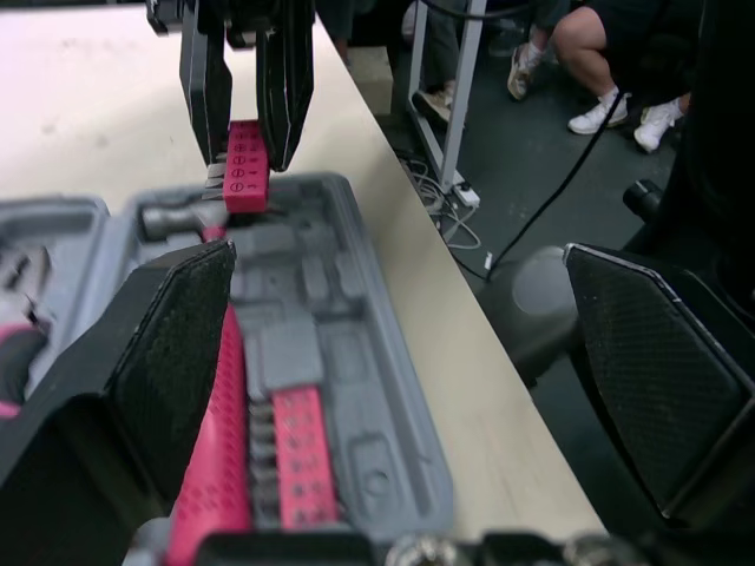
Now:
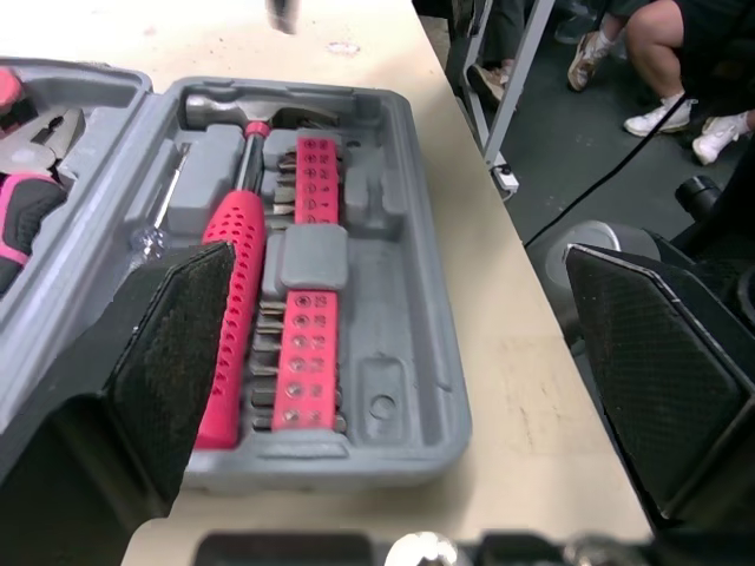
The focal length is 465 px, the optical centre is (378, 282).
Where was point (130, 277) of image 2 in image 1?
on the gripper
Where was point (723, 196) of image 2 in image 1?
[667, 193]
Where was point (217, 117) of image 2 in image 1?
[175, 227]
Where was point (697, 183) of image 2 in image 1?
[640, 187]
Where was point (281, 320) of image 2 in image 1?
[272, 422]
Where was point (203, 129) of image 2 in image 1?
[163, 239]
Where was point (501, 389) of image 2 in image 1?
[480, 442]
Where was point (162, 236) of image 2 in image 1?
hidden
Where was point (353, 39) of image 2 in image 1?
hidden
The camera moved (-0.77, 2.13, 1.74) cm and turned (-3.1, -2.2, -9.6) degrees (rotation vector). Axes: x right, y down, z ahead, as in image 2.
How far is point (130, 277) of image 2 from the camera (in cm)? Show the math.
In image 1: it moves with the camera, so can't triangulate
Depth by eye ≈ 7.2 cm
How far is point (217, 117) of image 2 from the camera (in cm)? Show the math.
In image 1: (175, 227)
Lens distortion: small
Corrected for the turn = (175, 227) rotated by (3.1, 2.2, 9.6) degrees = (208, 171)
Parallax in y = 171 − 117 = 54 px
Pixels from centre = 171 − 282 = -111 px
Depth = (focal length × move down − pixels from centre × move ahead) / parallax = (465 × 2.13 − (-111) × 1.74) / 54 = (990.45 − (-193.14)) / 54 = 1183.59 / 54 = 21.9 cm
